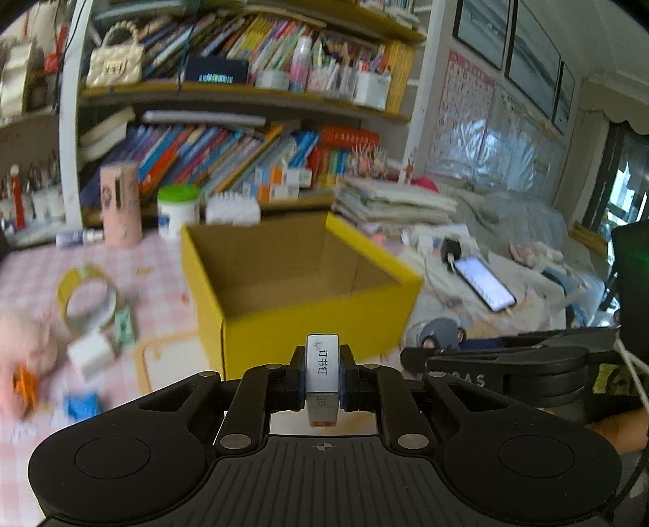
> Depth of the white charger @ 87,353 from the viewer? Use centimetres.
26.3 centimetres
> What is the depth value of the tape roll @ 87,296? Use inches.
14.8 inches
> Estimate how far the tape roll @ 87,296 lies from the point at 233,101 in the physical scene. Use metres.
0.598 metres
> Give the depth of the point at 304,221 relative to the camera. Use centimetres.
47.9 centimetres
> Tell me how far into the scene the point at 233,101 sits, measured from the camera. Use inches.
26.7 inches
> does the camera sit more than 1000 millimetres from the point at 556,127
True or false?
True
